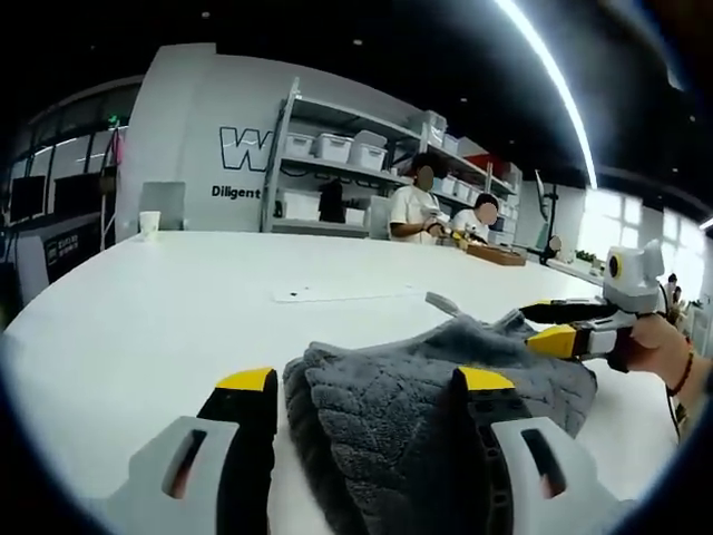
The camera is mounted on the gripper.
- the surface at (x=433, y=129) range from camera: 96 inches
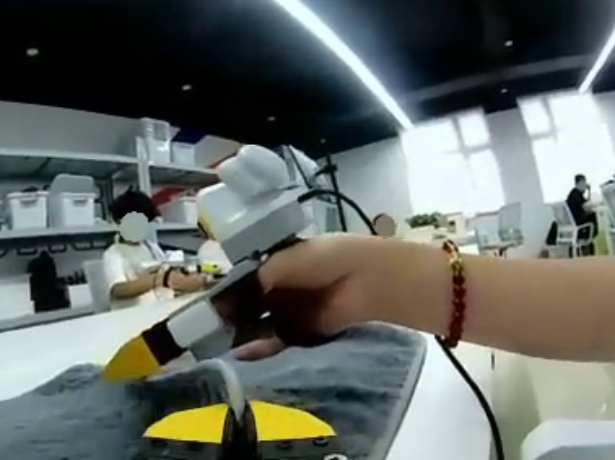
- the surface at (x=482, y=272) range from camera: 8 inches
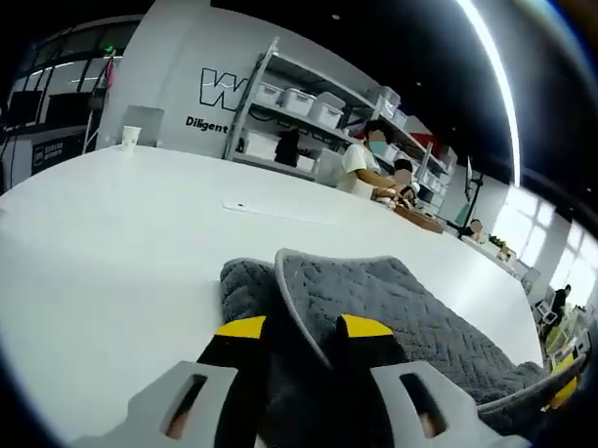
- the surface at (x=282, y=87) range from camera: 85 inches
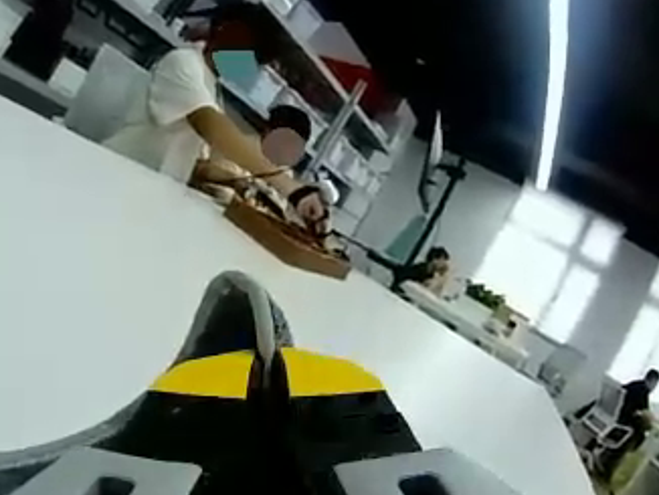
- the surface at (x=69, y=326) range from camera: 9 inches
